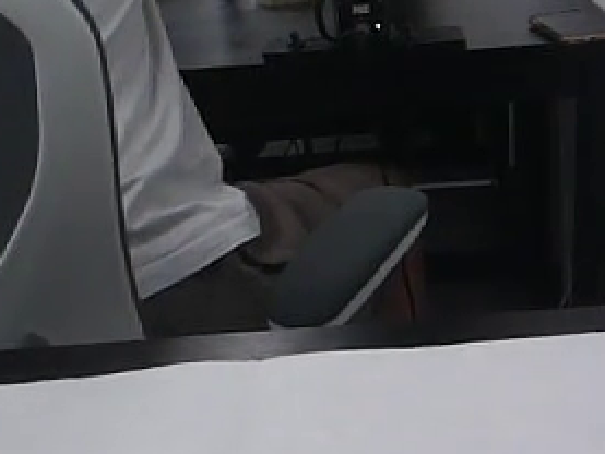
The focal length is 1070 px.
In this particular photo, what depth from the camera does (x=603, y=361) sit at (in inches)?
21.89

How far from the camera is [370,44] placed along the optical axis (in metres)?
1.386

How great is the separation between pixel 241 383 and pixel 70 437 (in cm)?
9.1

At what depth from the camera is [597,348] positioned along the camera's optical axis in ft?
1.878

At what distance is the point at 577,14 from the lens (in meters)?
1.497

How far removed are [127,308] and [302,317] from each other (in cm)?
15.2

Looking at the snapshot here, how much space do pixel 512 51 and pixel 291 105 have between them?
0.296m

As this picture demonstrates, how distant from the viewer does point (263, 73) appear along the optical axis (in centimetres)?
140.4

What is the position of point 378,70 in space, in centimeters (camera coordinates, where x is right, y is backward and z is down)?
(10.0, -139.2, -20.2)

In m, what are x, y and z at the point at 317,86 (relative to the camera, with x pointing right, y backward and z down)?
(0.021, -1.404, -0.182)

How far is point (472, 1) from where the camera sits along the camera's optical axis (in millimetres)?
1681

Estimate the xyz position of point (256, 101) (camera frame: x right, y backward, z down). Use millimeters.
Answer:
(-58, -1417, -163)

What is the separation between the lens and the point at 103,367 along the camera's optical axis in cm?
61.5

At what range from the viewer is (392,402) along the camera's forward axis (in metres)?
0.542

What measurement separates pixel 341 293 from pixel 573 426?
1.492 ft

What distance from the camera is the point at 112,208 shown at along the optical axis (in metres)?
0.807
